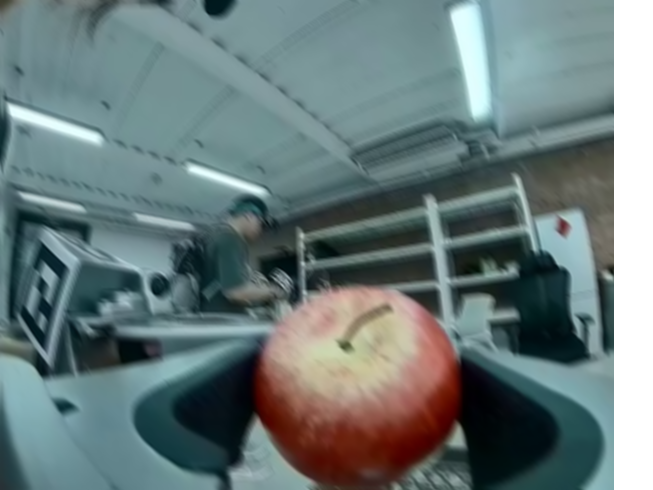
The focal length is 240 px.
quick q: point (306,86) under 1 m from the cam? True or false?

False

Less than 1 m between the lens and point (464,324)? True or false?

False

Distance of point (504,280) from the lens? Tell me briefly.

Point (504,280) appears at a camera distance of 2.07 m.

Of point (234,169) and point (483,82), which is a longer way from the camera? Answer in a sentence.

In terms of distance to the camera, between point (234,169) and point (483,82) the larger belongs to point (234,169).

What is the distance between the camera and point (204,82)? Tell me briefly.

The camera is separated from point (204,82) by 1.76 m.

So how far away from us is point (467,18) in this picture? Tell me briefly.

The z-distance from the camera to point (467,18) is 0.80 m.

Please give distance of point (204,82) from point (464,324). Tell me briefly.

distance from point (204,82) to point (464,324) is roughly 3.11 m

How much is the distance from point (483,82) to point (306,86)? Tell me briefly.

Straight-line distance, point (483,82) to point (306,86): 1.46 m.

